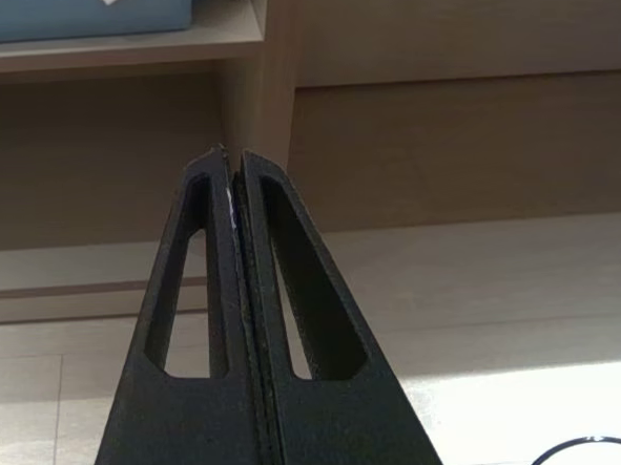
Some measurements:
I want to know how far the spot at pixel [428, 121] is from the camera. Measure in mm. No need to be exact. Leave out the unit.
1304
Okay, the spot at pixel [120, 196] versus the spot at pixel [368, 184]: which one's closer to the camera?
spot at pixel [120, 196]
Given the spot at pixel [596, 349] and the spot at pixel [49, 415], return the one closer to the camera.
spot at pixel [49, 415]
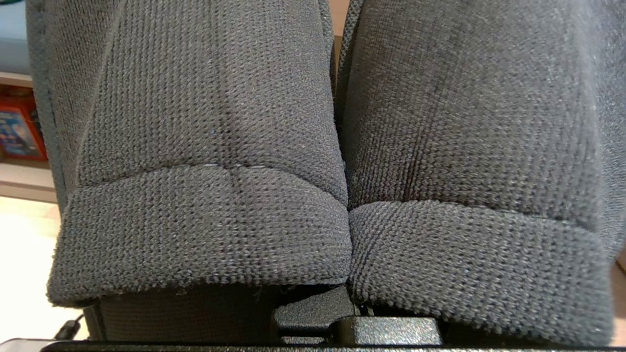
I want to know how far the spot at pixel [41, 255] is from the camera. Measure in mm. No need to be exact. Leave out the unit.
849
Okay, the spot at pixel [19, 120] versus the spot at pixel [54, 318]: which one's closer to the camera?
spot at pixel [54, 318]
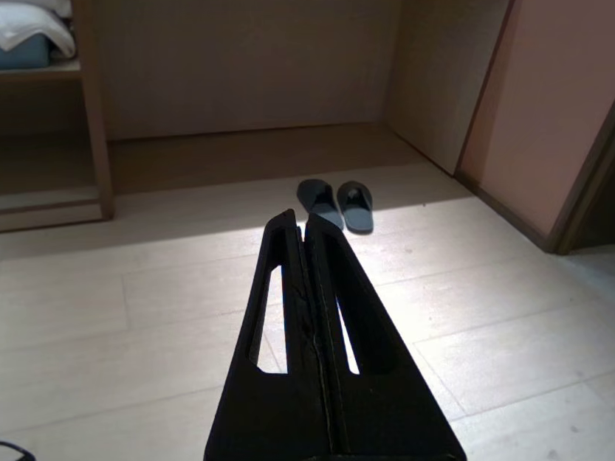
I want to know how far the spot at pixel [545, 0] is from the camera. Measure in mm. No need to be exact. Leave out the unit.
1354
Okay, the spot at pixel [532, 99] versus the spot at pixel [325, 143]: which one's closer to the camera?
spot at pixel [532, 99]
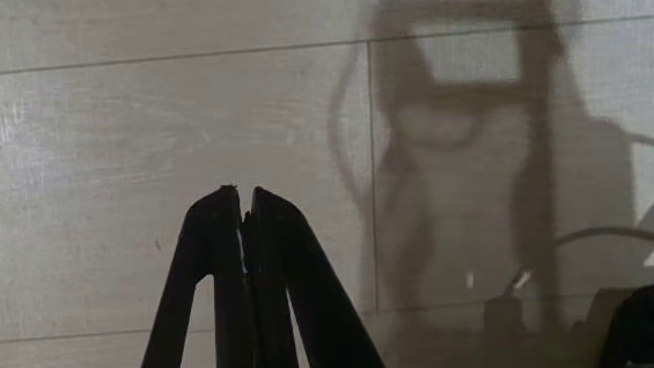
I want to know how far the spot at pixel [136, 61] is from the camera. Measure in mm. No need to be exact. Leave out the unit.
514
